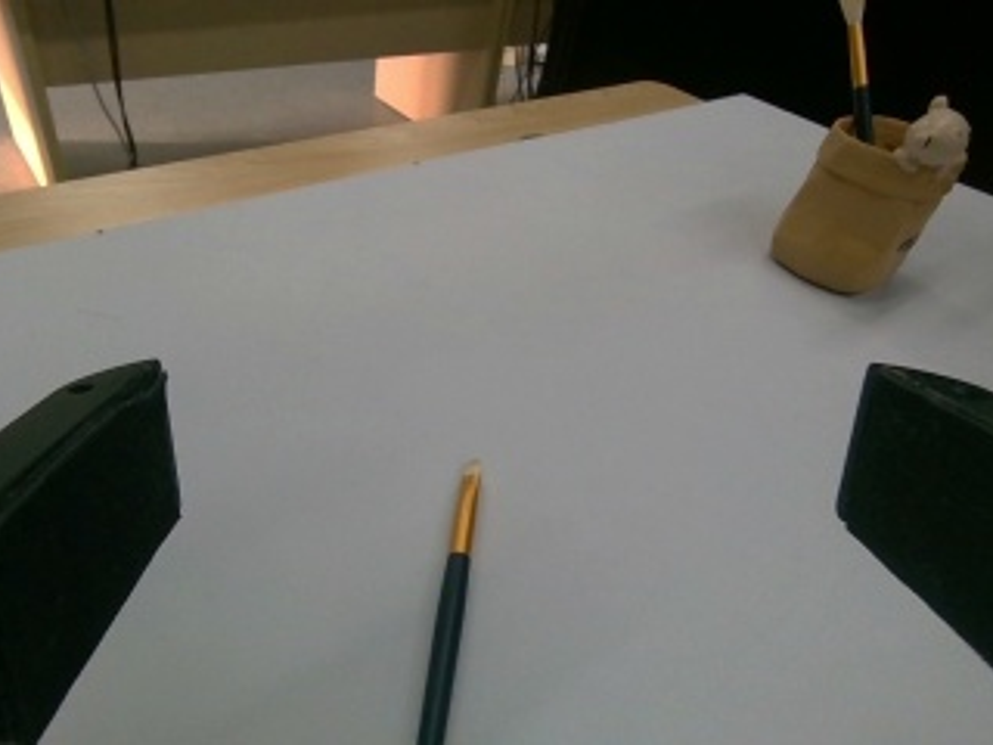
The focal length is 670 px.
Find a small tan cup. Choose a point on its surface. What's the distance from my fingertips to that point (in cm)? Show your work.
Where the fingertips would meet: pixel (498, 410), depth ≈ 11.2 cm
Small tan cup: pixel (861, 209), depth ≈ 35.1 cm
Forward = object depth - fingertip depth = 35.1 - 11.2 = 23.9 cm
Right of the fingertips ≈ 21.4 cm
Down from the fingertips ≈ -9.2 cm
Total distance = √(forward² + right² + down²) = √(23.9² + 21.4² + (-9.2)²) = 33.4 cm
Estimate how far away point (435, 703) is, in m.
0.176
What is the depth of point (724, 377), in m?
0.307
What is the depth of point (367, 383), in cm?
27.4
